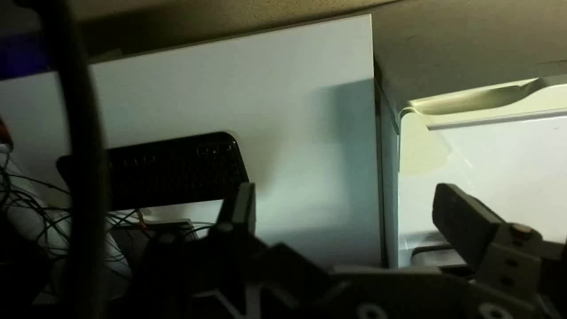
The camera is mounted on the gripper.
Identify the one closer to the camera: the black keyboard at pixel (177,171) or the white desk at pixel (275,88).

white desk

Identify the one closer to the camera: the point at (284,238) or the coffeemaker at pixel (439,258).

coffeemaker at pixel (439,258)

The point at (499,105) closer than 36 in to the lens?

yes

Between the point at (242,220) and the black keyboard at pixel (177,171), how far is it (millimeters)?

669

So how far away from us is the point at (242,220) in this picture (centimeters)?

12.3

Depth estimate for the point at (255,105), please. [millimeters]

662

